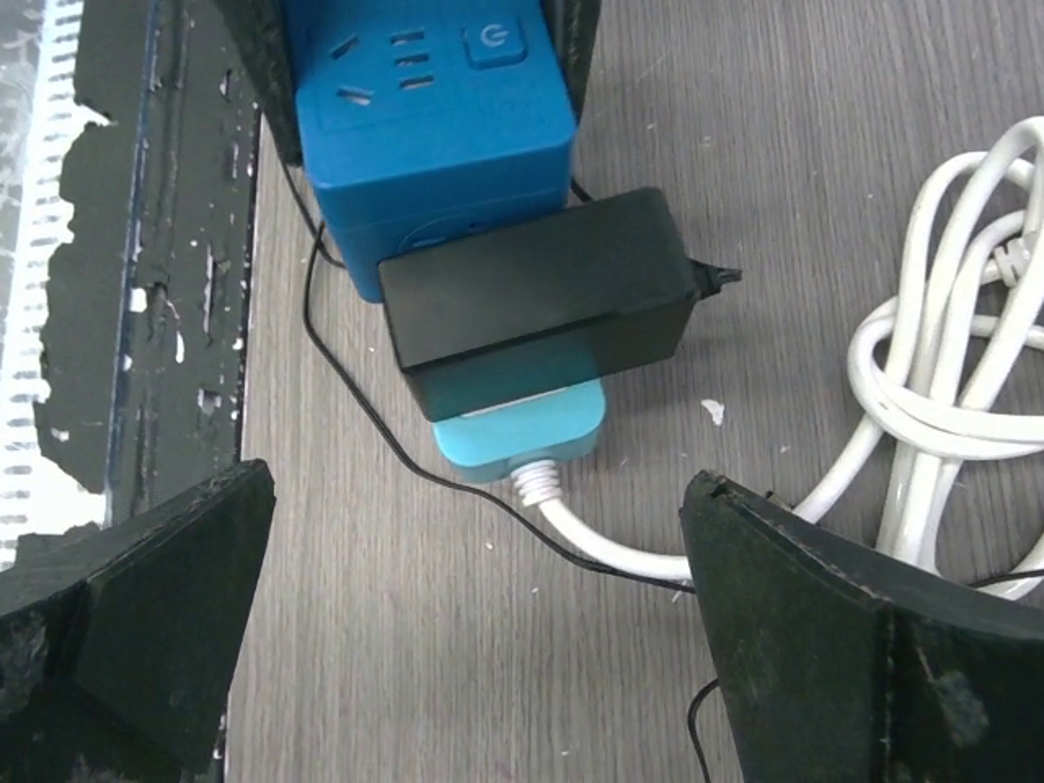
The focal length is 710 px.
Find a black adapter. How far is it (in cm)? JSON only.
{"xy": [537, 305], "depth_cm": 15.7}
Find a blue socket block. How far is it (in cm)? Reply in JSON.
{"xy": [431, 98], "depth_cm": 15.2}
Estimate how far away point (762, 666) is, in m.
0.108
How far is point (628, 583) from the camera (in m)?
0.252
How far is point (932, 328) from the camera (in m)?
0.217
